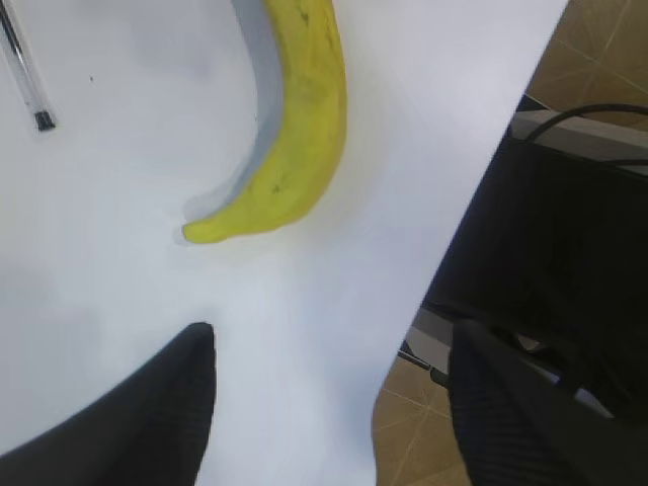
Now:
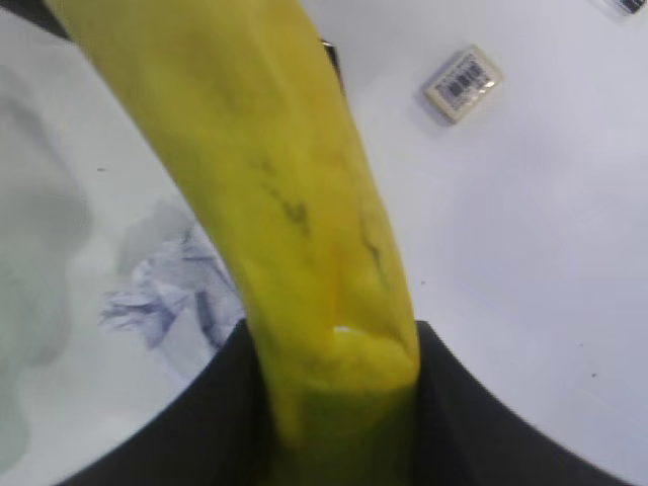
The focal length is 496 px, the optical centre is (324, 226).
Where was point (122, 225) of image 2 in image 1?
out of view
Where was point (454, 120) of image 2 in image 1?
out of view
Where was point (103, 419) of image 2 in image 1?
out of view
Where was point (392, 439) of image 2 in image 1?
moved
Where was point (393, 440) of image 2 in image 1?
moved
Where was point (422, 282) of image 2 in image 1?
[101, 74]
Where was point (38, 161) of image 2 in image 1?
out of view
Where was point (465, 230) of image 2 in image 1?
[132, 15]
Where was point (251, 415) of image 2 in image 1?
on the gripper
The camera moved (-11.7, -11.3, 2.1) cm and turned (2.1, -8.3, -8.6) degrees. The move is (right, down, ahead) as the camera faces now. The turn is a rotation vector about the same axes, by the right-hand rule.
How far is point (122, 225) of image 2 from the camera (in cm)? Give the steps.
Match in image 1: out of view, so can't triangulate
Depth ≈ 26.5 cm
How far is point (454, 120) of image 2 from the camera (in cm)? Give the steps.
Match in image 1: out of view, so can't triangulate
Depth ≈ 24.5 cm
